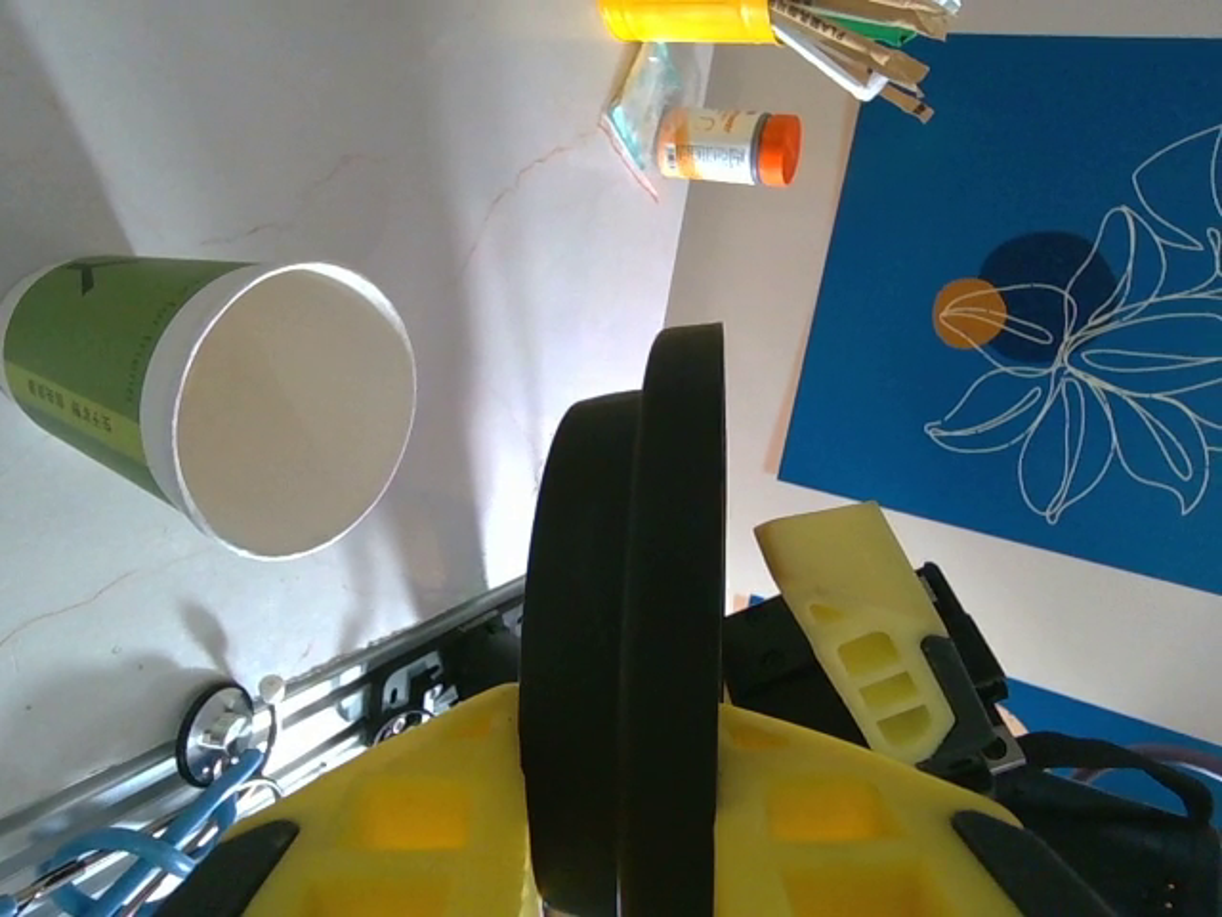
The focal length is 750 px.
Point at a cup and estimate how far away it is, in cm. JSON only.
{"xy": [243, 390], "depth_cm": 27.3}
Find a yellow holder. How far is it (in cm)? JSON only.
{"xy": [652, 27], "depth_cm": 49.2}
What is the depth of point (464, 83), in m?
0.395
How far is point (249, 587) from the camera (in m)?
0.352
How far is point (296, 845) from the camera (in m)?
0.063
